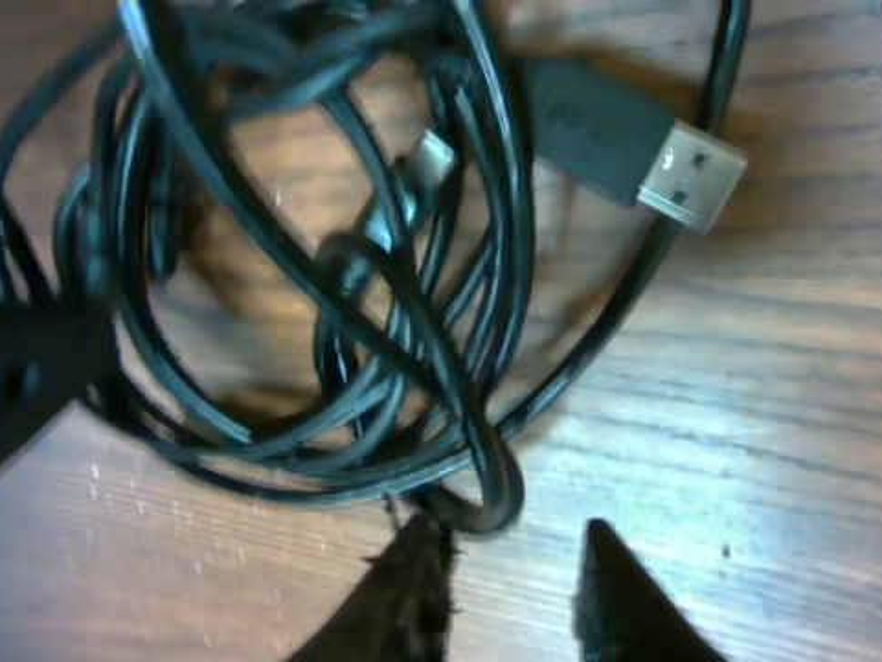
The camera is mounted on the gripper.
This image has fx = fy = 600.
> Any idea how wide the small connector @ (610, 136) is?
16 millimeters
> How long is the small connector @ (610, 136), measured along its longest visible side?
37 millimeters
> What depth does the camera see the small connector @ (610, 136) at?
94 millimeters
